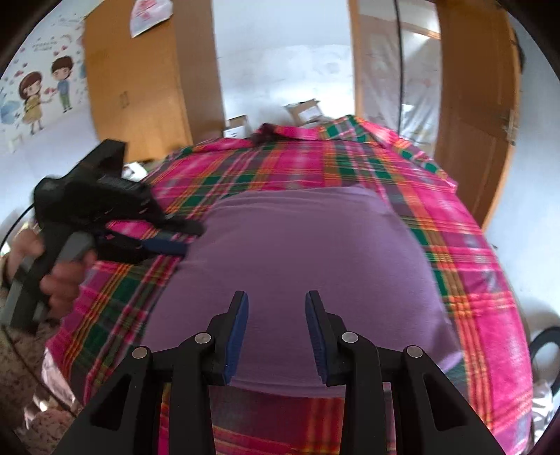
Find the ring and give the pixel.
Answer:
(544,346)

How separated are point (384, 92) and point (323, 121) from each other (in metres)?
0.733

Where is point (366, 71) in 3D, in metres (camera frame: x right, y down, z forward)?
(0.687, -1.326, 1.199)

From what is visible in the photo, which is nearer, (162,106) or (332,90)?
(162,106)

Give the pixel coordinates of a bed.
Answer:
(483, 280)

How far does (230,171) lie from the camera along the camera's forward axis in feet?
1.442

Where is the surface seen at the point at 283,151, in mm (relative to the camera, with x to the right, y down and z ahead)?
(11, -228, 515)

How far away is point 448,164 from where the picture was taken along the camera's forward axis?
122.1cm

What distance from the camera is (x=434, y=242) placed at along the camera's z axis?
228 millimetres

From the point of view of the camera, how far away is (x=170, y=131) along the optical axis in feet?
3.233

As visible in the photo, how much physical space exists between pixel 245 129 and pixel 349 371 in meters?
1.591

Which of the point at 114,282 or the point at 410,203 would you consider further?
the point at 410,203

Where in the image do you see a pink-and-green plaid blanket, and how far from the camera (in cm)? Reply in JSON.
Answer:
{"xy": [280, 171], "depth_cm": 41.0}

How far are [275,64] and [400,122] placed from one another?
1.126 metres

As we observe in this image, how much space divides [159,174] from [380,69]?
1763mm

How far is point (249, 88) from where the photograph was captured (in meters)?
1.263

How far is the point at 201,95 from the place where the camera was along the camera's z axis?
1036 millimetres

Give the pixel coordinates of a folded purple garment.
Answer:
(297, 266)

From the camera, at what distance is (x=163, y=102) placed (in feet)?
2.845

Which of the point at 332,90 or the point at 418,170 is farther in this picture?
the point at 332,90

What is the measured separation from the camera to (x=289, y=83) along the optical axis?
1200mm
